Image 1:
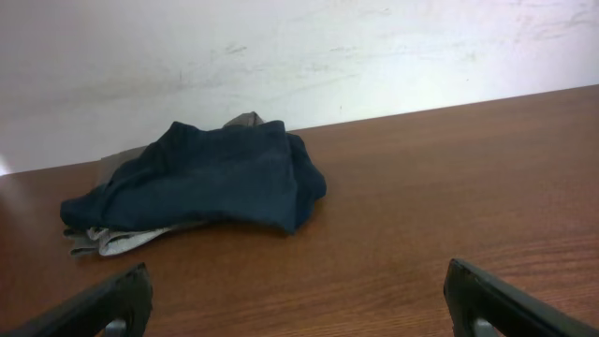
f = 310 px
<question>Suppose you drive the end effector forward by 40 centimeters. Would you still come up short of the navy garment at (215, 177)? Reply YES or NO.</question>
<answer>NO.</answer>
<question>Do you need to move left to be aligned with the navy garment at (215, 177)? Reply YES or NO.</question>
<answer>YES.</answer>
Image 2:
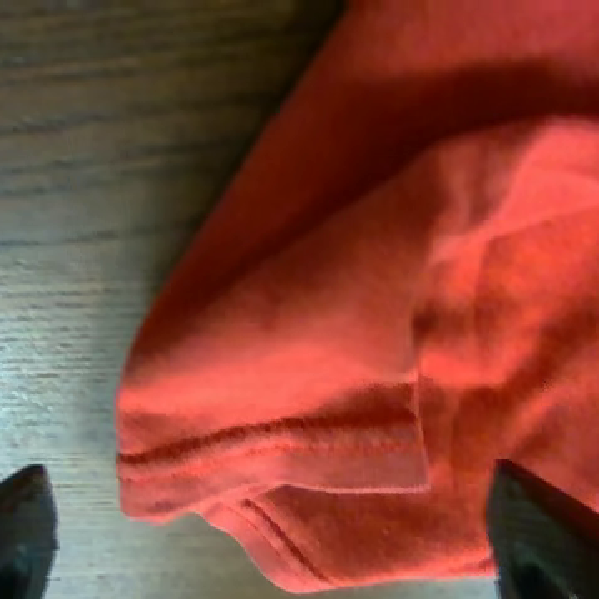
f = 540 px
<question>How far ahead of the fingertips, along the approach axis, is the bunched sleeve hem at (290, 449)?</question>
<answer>1.7 centimeters.</answer>
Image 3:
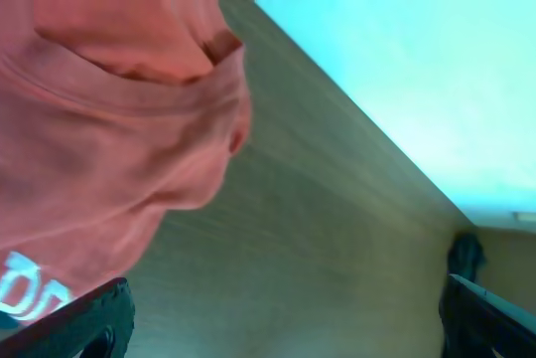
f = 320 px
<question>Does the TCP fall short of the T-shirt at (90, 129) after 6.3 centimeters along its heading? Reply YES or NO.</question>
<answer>YES.</answer>
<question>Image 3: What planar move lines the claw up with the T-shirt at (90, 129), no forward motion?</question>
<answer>9.6 centimeters left / 2.5 centimeters up.</answer>
